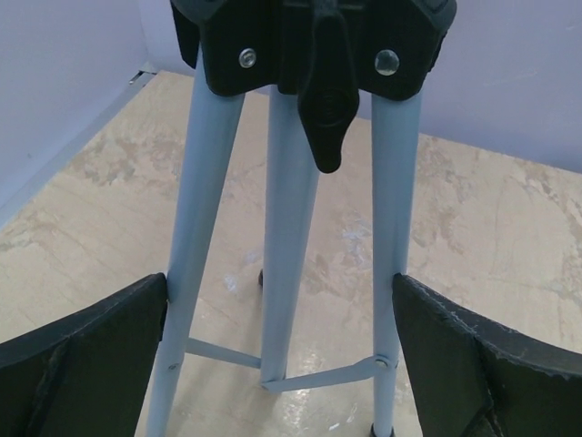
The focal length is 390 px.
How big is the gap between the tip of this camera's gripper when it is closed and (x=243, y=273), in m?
0.257

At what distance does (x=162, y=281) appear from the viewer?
0.471 ft

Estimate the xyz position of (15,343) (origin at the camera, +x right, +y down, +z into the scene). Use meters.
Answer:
(-0.060, 0.027, 0.086)

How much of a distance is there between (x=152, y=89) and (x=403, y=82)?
0.562 m

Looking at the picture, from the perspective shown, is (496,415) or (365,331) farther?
(365,331)

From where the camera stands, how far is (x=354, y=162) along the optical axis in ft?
1.709

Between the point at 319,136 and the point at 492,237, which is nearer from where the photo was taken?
the point at 319,136

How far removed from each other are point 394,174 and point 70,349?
3.90 inches

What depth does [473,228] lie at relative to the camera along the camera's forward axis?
463 mm

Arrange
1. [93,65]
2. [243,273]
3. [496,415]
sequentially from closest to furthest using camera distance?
[496,415]
[243,273]
[93,65]

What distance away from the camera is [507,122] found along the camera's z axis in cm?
55.1

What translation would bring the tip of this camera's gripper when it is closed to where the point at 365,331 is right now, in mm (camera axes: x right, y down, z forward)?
(75, 82, 221)

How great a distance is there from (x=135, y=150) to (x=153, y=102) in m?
0.106

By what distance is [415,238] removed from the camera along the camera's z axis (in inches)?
17.55

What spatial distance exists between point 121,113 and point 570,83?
602mm

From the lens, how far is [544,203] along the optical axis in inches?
19.73

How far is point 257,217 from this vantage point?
1.474ft

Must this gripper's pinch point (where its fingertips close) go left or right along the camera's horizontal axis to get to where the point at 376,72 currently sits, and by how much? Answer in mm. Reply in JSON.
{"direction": "right", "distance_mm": 28}

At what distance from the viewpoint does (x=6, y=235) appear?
0.408 metres

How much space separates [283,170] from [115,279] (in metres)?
0.306

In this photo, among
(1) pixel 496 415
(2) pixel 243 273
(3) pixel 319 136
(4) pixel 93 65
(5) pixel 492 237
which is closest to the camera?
(1) pixel 496 415

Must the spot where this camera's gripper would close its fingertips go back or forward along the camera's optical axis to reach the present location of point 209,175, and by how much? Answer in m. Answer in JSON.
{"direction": "back", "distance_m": 0.025}

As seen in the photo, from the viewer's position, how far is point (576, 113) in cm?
51.6

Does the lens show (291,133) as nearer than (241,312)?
Yes

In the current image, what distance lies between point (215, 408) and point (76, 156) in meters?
0.354

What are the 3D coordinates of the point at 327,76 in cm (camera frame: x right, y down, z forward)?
(0.9, -3.6, 10.0)

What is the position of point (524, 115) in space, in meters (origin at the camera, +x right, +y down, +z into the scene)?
(0.327, -0.145, 0.536)
